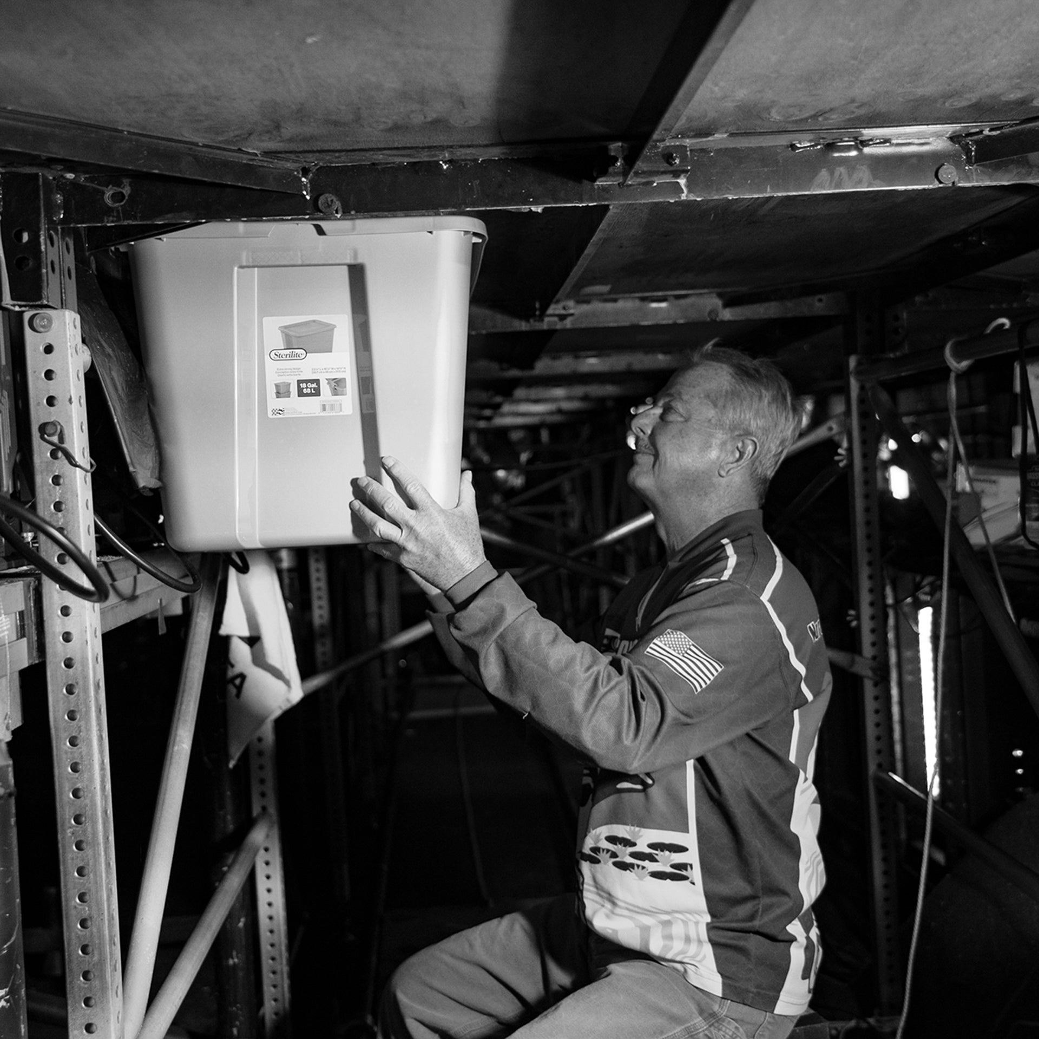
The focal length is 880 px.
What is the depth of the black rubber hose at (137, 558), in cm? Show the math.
Edge pixels: (95, 526), (200, 579)
True size ≈ 17.8 cm
Apparent size = sqrt((200 - 95)^2 + (579 - 526)^2) = 118 px
Distance = focal length * true size / apparent size = 880 * 17.8 / 118 = 132.7 cm
